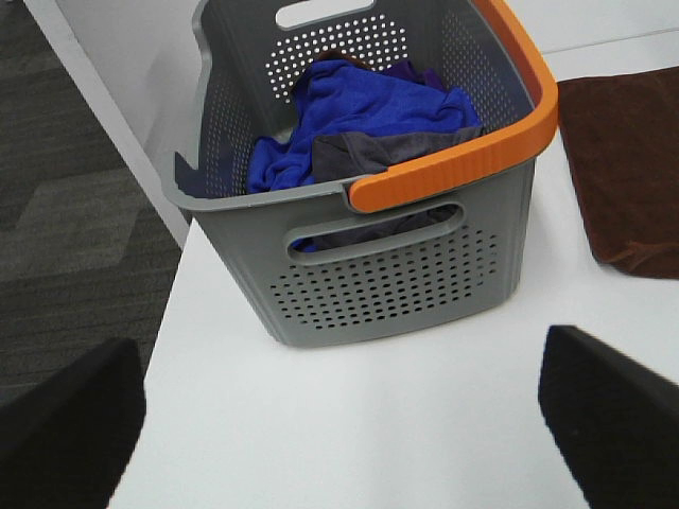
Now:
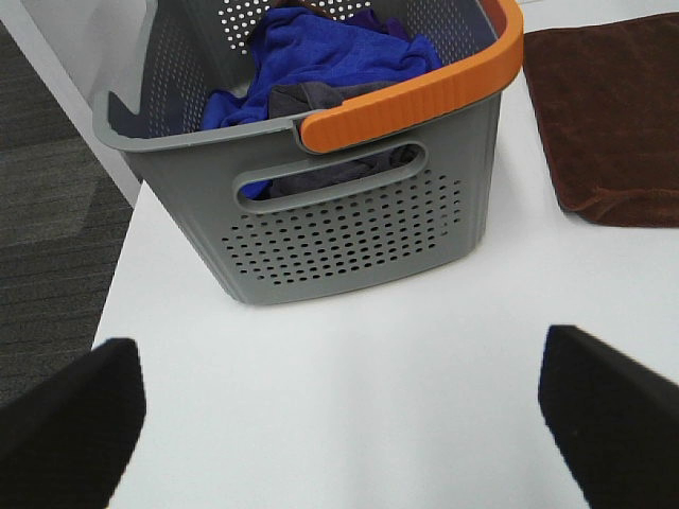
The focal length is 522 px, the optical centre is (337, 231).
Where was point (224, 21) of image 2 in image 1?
[270, 73]
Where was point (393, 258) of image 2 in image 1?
[430, 306]
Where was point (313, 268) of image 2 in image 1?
[353, 315]
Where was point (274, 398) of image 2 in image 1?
[315, 439]
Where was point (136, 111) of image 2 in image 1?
[196, 167]
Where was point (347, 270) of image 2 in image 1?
[385, 317]
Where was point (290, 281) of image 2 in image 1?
[331, 326]
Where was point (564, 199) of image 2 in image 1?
[598, 250]
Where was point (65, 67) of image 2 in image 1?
[126, 119]
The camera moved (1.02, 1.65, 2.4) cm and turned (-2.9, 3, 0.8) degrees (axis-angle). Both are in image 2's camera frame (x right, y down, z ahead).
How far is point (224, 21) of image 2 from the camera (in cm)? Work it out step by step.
Same point in image 1: (270, 73)
Lens distortion: small
With the camera's turn undone = (270, 73) rotated by (2.9, -3, -0.8) degrees = (238, 43)
Parallax in y = 43 - 21 = 22 px
Pixels from centre = 43 - 231 = -188 px
Depth = (focal length · move down - pixels from centre · move ahead) / parallax = (522 · 1.65 - (-188) · 2.4) / 22 = (861.3 - (-451.2)) / 22 = 1312.5 / 22 = 59.7 cm
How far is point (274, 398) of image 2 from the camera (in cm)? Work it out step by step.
Same point in image 1: (315, 439)
Lens distortion: small
With the camera's turn undone = (315, 439) rotated by (2.9, -3, -0.8) degrees = (291, 410)
Parallax in x = 291 - 274 = 17 px
Pixels from centre = 291 - 337 = -46 px
Depth = (focal length · move right - pixels from centre · move ahead) / parallax = (522 · 1.02 - (-46) · 2.4) / 17 = (532.44 - (-110.4)) / 17 = 642.84 / 17 = 37.8 cm
